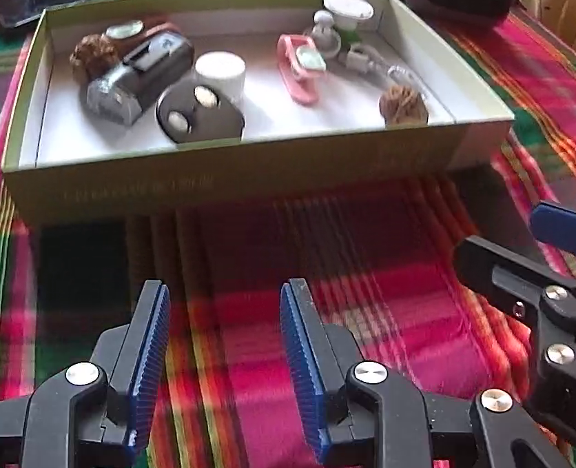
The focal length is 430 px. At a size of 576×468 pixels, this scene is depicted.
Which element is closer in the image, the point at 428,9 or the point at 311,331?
the point at 311,331

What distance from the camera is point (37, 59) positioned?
18.4 cm

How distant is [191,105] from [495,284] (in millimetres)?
144

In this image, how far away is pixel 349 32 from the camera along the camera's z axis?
25.8 cm

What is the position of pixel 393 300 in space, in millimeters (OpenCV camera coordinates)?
(43, 27, 167)

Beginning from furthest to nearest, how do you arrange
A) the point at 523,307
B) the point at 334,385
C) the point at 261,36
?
the point at 261,36, the point at 523,307, the point at 334,385

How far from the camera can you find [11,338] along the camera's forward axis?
0.129 m

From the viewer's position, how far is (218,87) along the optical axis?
0.668 feet

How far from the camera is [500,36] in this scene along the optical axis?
1.168 ft

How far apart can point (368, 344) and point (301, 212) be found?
2.55 inches

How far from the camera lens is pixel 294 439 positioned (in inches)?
5.08

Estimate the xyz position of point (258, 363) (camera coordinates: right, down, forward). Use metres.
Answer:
(-0.009, 0.045, 0.144)

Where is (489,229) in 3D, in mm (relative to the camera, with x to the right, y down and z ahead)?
(103, 0, 199)

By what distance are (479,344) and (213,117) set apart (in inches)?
5.96

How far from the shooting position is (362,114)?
0.765 feet

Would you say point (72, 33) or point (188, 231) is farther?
point (72, 33)

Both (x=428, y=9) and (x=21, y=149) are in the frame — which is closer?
(x=21, y=149)

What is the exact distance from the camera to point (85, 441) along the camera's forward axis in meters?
0.065

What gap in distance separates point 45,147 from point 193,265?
9.9cm

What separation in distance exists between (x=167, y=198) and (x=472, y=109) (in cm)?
18.1

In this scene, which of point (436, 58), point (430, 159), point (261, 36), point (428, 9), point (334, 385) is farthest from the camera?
point (428, 9)

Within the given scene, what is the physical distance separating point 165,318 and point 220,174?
2.78 inches

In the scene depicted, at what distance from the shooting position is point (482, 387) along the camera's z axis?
0.148 metres
